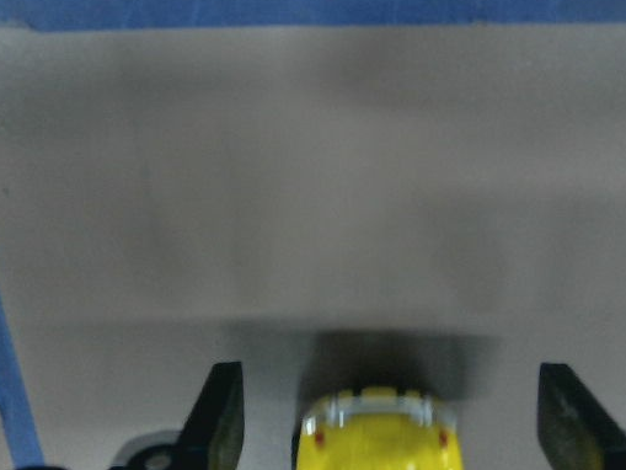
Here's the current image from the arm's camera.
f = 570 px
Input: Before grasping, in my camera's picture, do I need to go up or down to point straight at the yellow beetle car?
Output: Looks like down.
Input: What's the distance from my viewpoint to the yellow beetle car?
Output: Roughly 6 inches from the viewpoint.
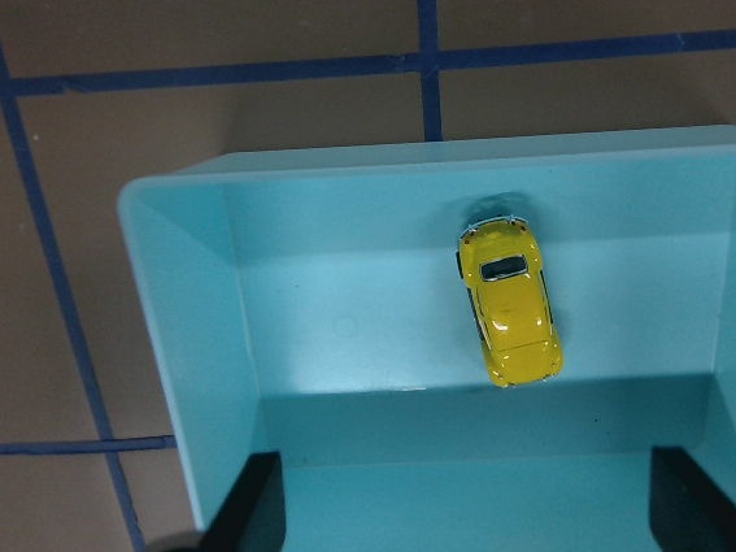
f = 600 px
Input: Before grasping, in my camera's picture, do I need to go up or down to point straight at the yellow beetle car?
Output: Looks like up.
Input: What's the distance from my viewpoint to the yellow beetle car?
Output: Roughly 13 inches from the viewpoint.
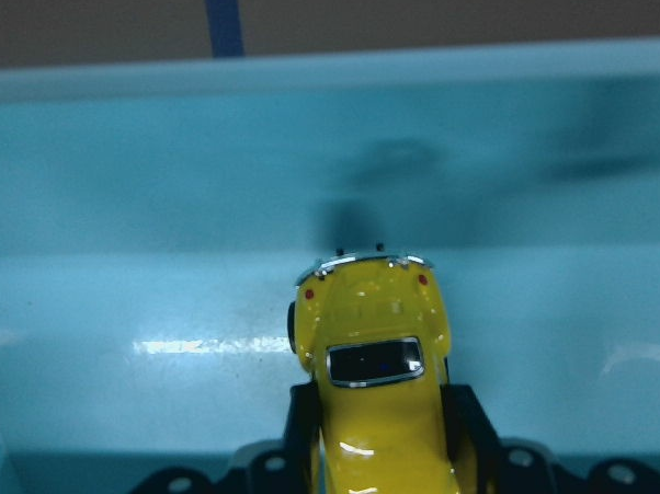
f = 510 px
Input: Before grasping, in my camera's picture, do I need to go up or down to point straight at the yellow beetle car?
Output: Looks like up.
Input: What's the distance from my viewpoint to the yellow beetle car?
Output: Roughly 6 inches from the viewpoint.
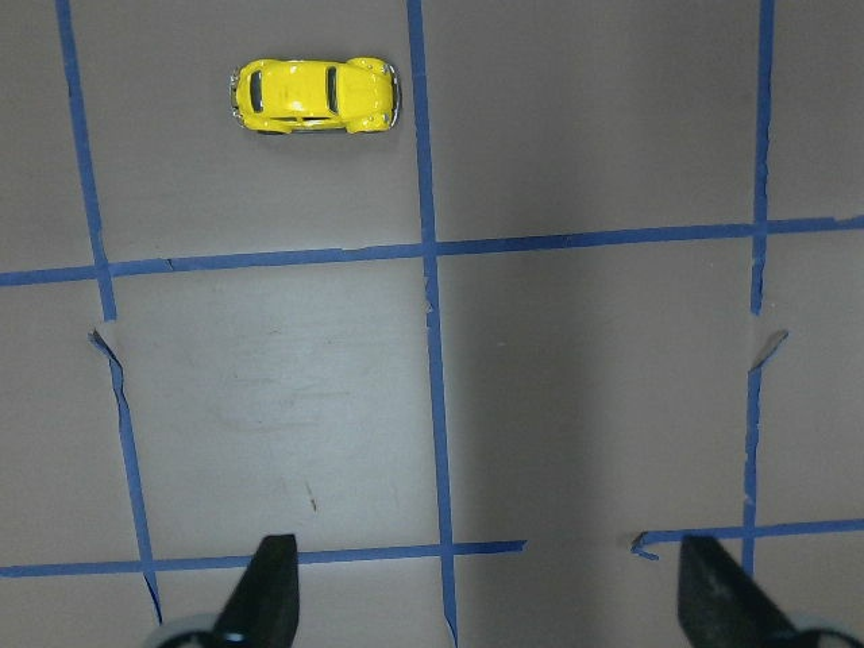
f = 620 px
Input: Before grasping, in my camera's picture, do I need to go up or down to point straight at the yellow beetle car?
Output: Looks like up.
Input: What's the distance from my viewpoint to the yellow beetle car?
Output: Roughly 16 inches from the viewpoint.
